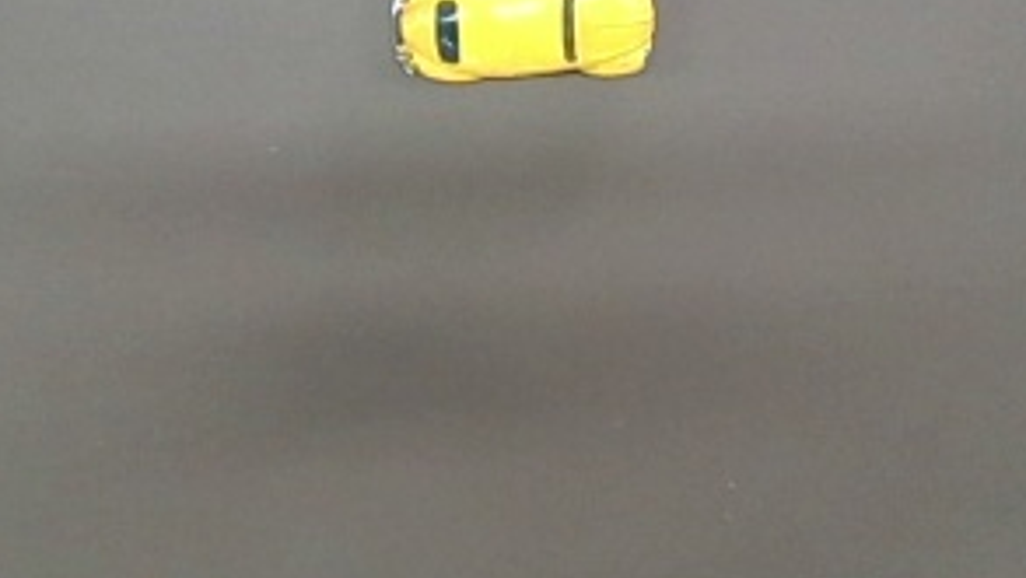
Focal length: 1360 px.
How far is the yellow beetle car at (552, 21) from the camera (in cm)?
56.5
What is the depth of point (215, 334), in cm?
60.7
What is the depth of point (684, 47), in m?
0.59
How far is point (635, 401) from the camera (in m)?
0.62
